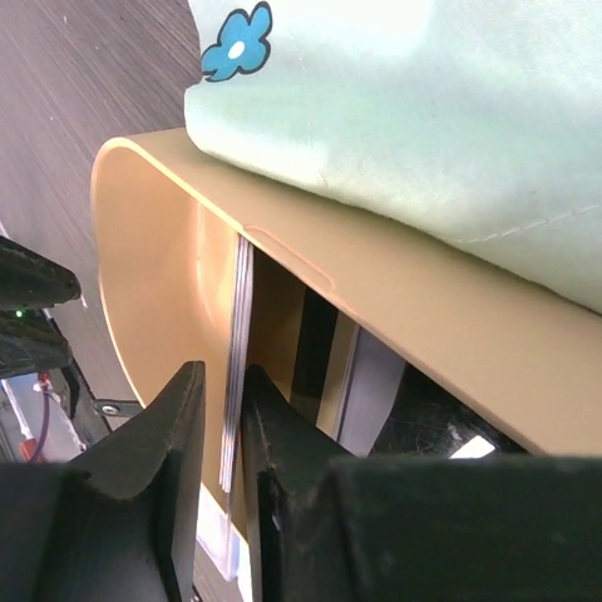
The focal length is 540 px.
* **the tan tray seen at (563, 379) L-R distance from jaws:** 5.1 centimetres right.
